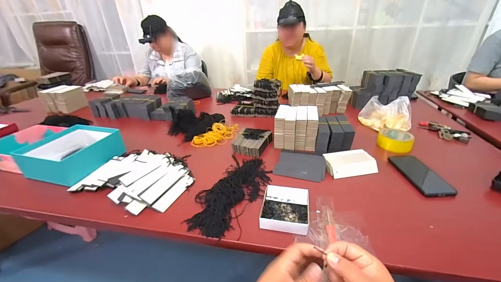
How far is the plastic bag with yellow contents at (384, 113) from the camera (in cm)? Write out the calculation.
Edge pixels: (357, 115), (411, 115)
Actual size: about 20.2 cm
Size in the image = 411 - 357 = 54 px
Focal length: about 220 px
Distance = focal length * actual size / size in the image = 220 * 20.2 / 54 = 82.3 cm
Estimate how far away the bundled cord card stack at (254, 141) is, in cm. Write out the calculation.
Edge pixels: (232, 141), (271, 141)
Actual size: about 13.5 cm
Size in the image = 271 - 232 = 39 px
Distance = focal length * actual size / size in the image = 220 * 13.5 / 39 = 76.2 cm
